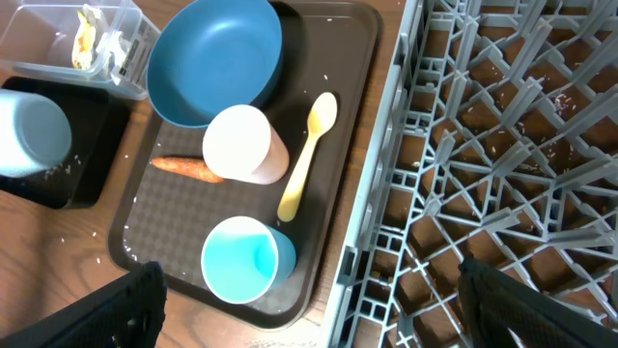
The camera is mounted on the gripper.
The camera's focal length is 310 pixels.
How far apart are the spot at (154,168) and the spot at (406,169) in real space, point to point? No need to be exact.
Roughly 13 in.
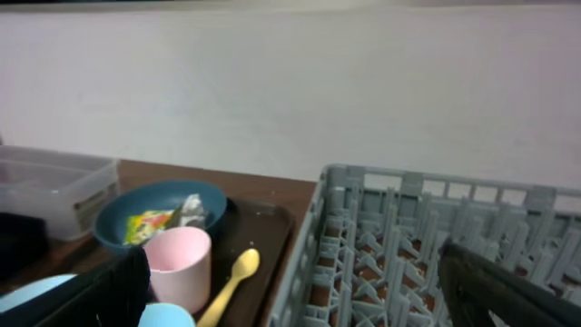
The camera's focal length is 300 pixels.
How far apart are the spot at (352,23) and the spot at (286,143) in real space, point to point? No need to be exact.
Roughly 11 in.
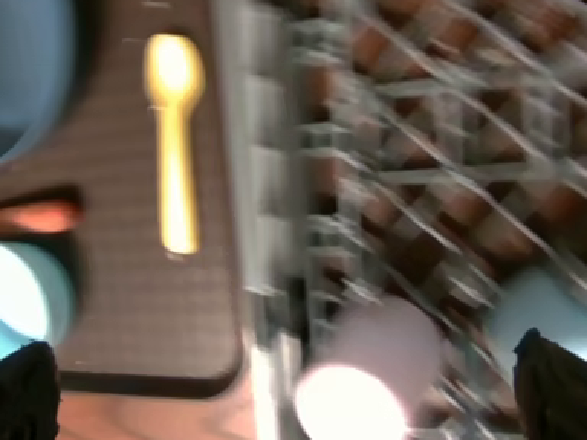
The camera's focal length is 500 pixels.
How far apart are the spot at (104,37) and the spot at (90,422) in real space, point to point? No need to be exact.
Roughly 13 in.
